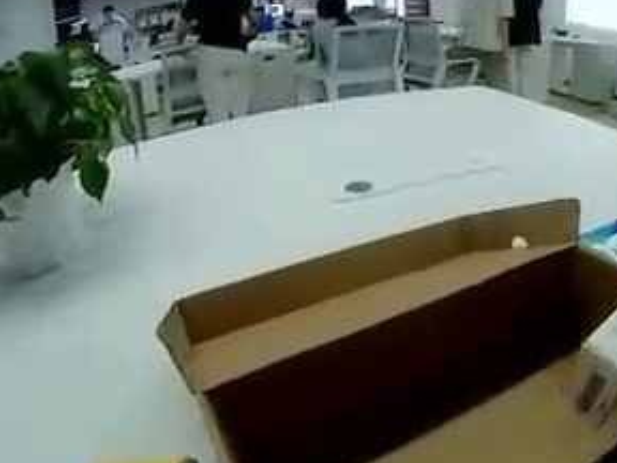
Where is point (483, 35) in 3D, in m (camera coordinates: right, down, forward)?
(1.230, -1.511, 3.001)

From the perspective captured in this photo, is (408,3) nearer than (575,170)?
No

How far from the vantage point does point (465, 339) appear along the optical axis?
0.943 ft

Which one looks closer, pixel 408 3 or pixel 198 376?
pixel 198 376

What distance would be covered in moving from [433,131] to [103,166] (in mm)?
628

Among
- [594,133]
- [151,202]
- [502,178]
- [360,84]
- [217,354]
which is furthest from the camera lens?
[360,84]

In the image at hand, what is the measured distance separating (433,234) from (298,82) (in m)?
2.861

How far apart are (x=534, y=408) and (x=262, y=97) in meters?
2.939

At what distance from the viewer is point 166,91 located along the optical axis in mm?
2928

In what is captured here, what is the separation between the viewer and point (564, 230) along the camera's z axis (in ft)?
1.055

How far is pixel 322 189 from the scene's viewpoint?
66.8 centimetres

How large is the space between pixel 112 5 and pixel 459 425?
705.7 centimetres

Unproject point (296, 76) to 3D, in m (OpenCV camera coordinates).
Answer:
(-0.123, -1.077, 3.047)

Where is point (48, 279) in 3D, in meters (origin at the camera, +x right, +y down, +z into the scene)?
(-0.363, 0.056, 0.542)

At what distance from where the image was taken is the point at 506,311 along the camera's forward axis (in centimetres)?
29.4

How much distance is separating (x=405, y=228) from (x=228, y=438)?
0.369 meters

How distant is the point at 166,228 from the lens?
621mm

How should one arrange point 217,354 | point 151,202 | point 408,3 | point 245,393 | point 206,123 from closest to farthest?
point 245,393, point 217,354, point 151,202, point 206,123, point 408,3

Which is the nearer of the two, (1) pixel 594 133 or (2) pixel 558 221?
(2) pixel 558 221

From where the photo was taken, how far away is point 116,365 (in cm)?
38.5

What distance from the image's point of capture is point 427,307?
0.267 m

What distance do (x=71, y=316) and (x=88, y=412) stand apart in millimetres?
161

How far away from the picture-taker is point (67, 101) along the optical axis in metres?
0.493
